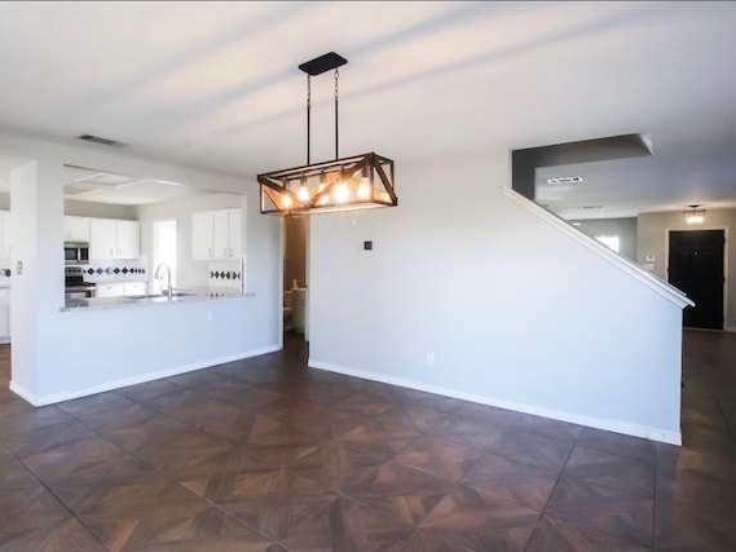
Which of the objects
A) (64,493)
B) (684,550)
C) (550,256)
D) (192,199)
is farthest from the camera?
(192,199)

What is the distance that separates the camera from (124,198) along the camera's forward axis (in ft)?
24.3

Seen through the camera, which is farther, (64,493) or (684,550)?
(64,493)

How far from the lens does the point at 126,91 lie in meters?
2.75

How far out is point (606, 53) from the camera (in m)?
2.20

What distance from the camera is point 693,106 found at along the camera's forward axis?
2891 millimetres

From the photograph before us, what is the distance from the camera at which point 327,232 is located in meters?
5.30

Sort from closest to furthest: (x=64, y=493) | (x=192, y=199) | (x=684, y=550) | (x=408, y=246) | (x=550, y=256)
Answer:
(x=684, y=550), (x=64, y=493), (x=550, y=256), (x=408, y=246), (x=192, y=199)

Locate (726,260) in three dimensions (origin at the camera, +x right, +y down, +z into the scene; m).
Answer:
(6.90, -0.30, 8.17)

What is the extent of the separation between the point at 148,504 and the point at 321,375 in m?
2.76

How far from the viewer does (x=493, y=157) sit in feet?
13.3

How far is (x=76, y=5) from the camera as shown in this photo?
6.02 ft

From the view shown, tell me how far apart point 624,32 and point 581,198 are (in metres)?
5.53

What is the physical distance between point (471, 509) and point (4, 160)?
4960 mm

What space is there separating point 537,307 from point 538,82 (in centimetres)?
204

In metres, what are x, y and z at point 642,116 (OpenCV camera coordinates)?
(2.02, -1.17, 3.12)

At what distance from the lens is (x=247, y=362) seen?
18.5 ft

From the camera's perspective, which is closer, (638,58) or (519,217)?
(638,58)

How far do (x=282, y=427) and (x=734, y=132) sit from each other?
441 cm

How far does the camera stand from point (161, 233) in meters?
8.24

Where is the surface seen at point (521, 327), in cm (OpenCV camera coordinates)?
(144, 48, 397)

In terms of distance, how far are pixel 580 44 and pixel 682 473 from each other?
9.09 feet
